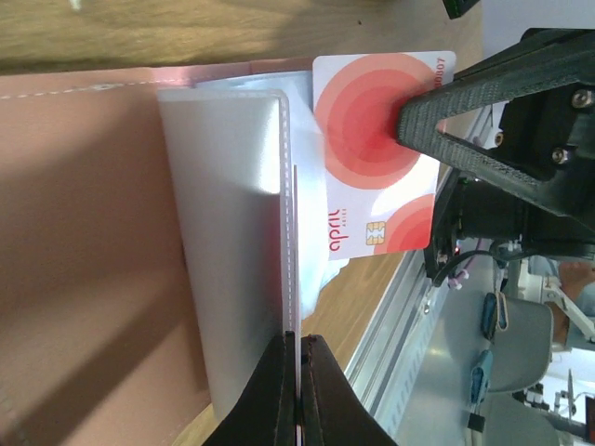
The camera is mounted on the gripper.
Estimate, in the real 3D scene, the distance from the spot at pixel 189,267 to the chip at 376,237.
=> 87mm
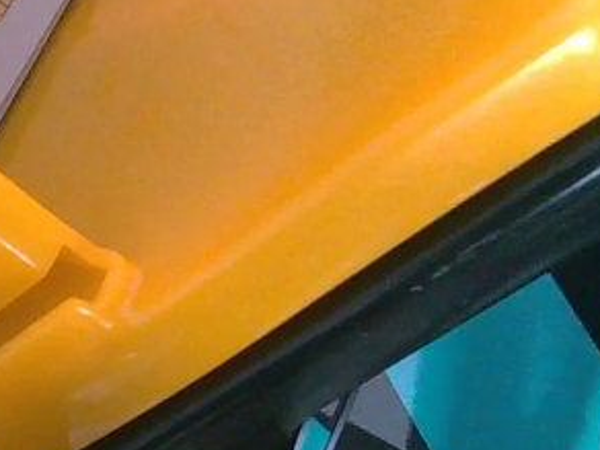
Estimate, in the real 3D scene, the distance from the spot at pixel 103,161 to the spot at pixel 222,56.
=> 16mm
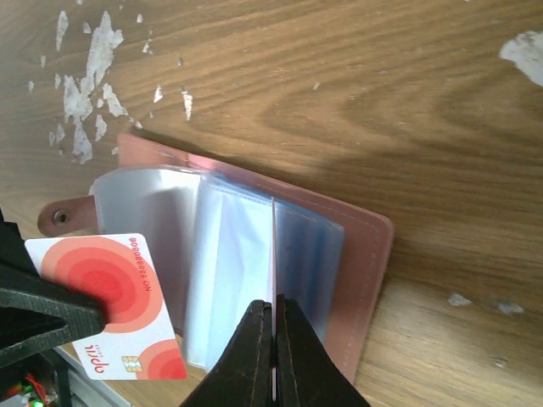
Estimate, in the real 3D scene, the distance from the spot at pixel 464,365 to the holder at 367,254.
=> 45mm
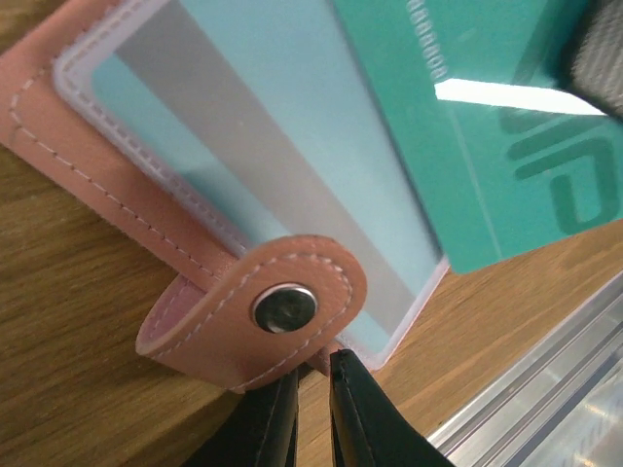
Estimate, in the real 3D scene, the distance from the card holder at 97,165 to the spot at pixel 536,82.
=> 81mm
